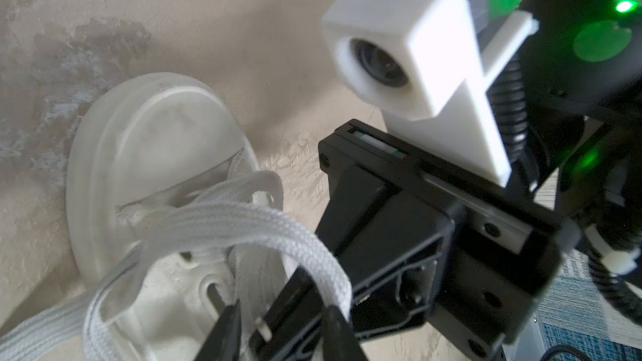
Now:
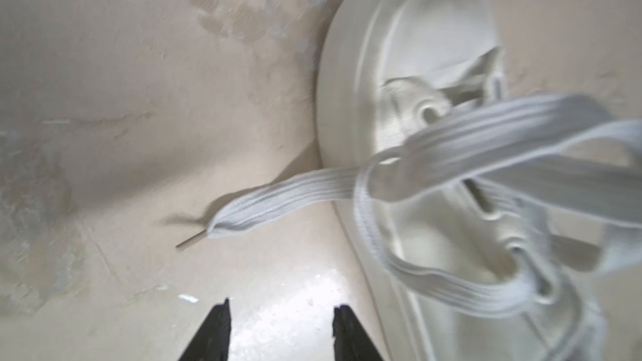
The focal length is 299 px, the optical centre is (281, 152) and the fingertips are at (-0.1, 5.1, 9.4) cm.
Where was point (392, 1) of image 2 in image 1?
[116, 127]
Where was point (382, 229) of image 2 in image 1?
[135, 344]
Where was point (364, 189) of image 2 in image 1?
[97, 315]
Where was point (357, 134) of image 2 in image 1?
[98, 265]
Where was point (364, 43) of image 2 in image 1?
[93, 170]
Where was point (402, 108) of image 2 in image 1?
[139, 233]
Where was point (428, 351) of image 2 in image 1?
out of view
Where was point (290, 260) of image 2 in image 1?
out of view
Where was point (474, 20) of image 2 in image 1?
[208, 134]
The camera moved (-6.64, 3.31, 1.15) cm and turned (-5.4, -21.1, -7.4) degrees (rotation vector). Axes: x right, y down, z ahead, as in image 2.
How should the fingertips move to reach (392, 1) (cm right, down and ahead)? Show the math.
In image 1: (116, 127)
Lens distortion: small
With the camera's turn undone = (116, 127) rotated by (5.4, 21.1, 7.4) degrees = (244, 90)
Disparity in x = 244 − 392 = -148 px
Pixels from centre = 244 − 281 = -37 px
Depth = (focal length × move right − pixels from centre × move ahead) / disparity = (299 × (-6.64) − (-37) × 1.15) / (-148) = (-1985.36 − (-42.55)) / (-148) = -1942.81 / (-148) = 13.1 cm
Right of the camera ≈ 4.9 cm
Down from the camera ≈ -6.3 cm
From the fingertips = (right, down, depth) − fingertips = (4.9, -6.3, 13.1) − (-0.1, 5.1, 9.4) = (5.0, -11.4, 3.7) cm
Between the fingers? no
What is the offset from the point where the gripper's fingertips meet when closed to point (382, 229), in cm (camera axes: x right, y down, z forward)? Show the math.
In image 1: (135, 344)
Lens distortion: small
With the camera's turn undone = (135, 344) rotated by (5.4, 21.1, 7.4) degrees = (241, 278)
Disparity in x = 241 − 382 = -141 px
Pixels from centre = 241 − 281 = -40 px
Depth = (focal length × move right − pixels from centre × move ahead) / disparity = (299 × (-6.64) − (-40) × 1.15) / (-141) = (-1985.36 − (-46)) / (-141) = -1939.36 / (-141) = 13.8 cm
Right of the camera ≈ 4.7 cm
Down from the camera ≈ 3.3 cm
From the fingertips = (right, down, depth) − fingertips = (4.7, 3.3, 13.8) − (-0.1, 5.1, 9.4) = (4.8, -1.8, 4.4) cm
Between the fingers? no
